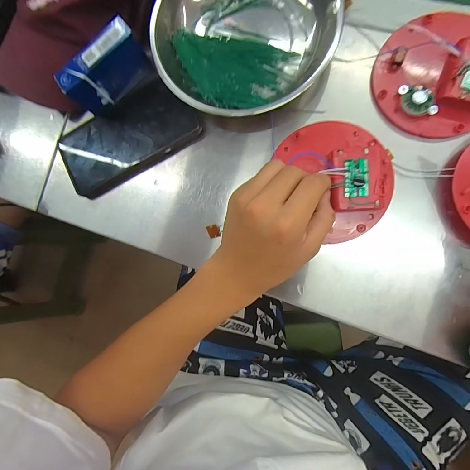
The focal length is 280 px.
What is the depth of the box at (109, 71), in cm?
30.4
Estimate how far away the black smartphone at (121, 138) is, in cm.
32.5
